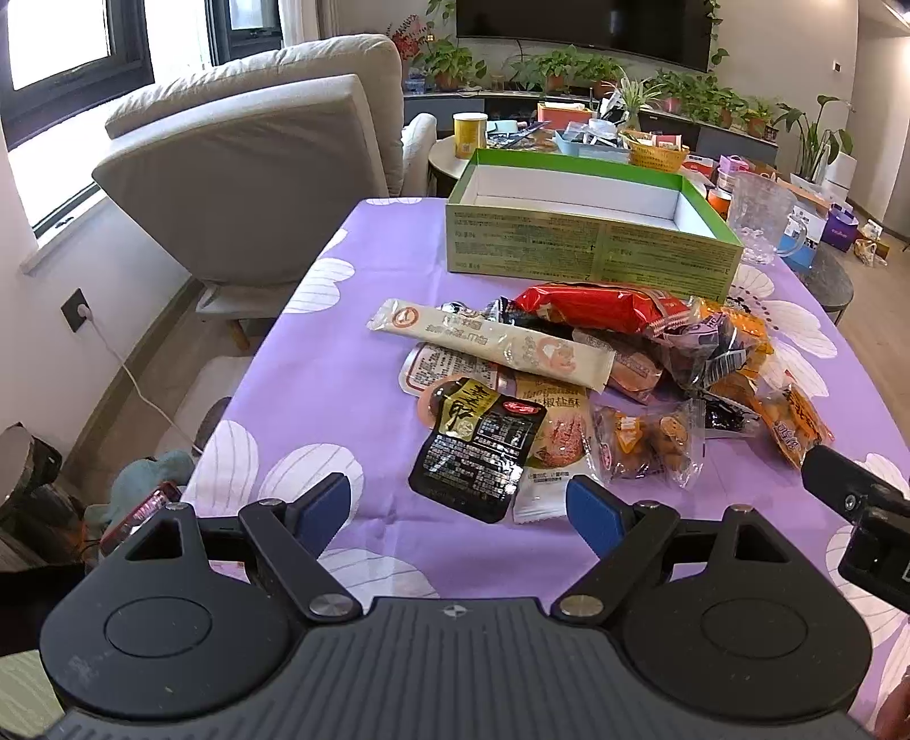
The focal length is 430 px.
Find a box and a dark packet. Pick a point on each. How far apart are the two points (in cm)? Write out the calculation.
Box: pixel (522, 214), depth ≈ 33.5 cm
Dark packet: pixel (469, 466), depth ≈ 22.5 cm
Difference in the image plane ≈ 19.2 cm
Depth difference = 33.5 - 22.5 = 11.0 cm
Total distance = √(difference in the image plane² + depth difference²) = √(19.2² + 11.0²) = 22.1 cm
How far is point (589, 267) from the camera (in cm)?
36.0
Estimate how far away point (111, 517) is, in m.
0.512
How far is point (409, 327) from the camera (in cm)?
29.6
